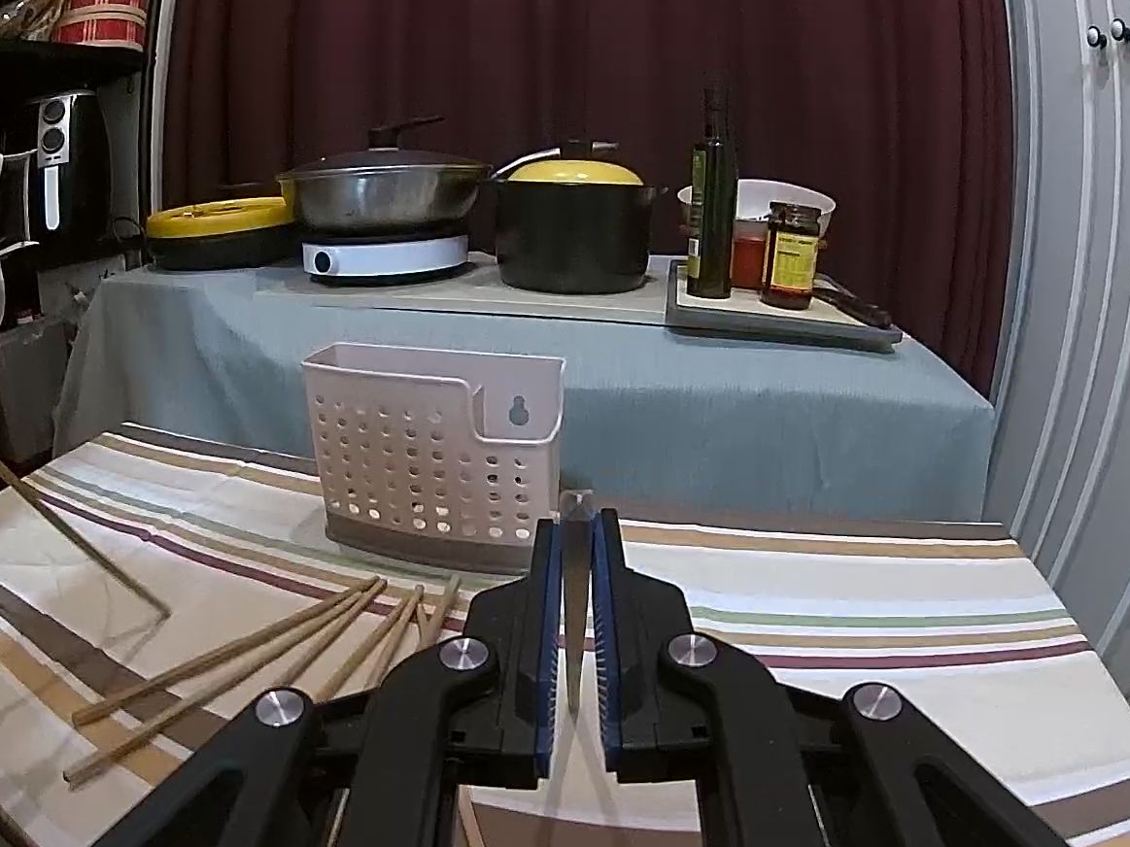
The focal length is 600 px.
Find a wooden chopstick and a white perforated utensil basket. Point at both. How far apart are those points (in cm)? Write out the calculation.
Wooden chopstick: pixel (326, 608), depth ≈ 36.0 cm
White perforated utensil basket: pixel (434, 451), depth ≈ 39.3 cm
Gap in the image plane ≈ 13.0 cm
Depth gap = 39.3 - 36.0 = 3.3 cm
Distance = √(gap in the image plane² + depth gap²) = √(13.0² + 3.3²) = 13.4 cm
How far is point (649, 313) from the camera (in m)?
0.702
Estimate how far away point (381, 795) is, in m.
0.046
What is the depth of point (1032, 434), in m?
0.820
